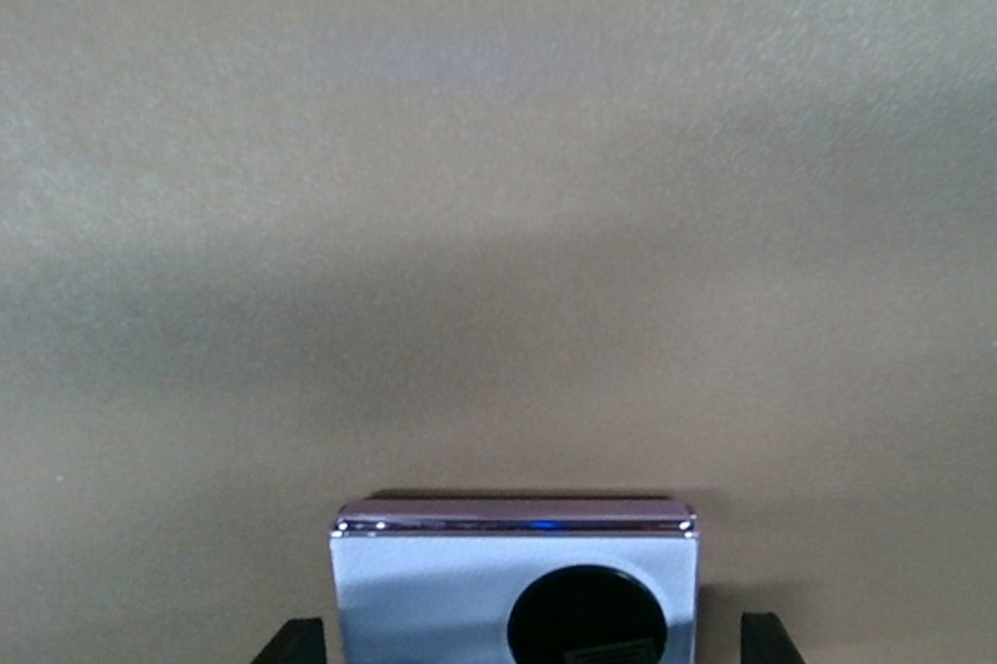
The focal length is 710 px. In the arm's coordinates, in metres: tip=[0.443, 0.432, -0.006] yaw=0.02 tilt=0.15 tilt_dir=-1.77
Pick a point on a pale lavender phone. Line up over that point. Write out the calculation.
Pale lavender phone: pixel (512, 659)
Spot straight below the gripper: (535, 628)
Gap right in the image ≈ -0.002 m
Gap up in the image ≈ 0.009 m (measured in the arm's xy plane; from this camera angle, the point appears below the landing spot)
Image right, in the arm's axes = (cos(yaw), sin(yaw)) = (cos(0.02), sin(0.02)) = (1.000, 0.020)
Image up, in the arm's axes = (-sin(yaw), cos(yaw)) = (-0.020, 1.000)
Move = gap right × image right + gap up × image up = -0.002 × (1.000, 0.020) + 0.009 × (-0.020, 1.000) = (-0.002, 0.009) m
Target = tip + move = (0.443, 0.432) + (-0.002, 0.009) = (0.441, 0.441) m
Distance to move = √((-0.002)² + 0.009²) = 0.009 m
Lined up to begin with (within 0.02 m)? 0.009 < 0.02, so yes
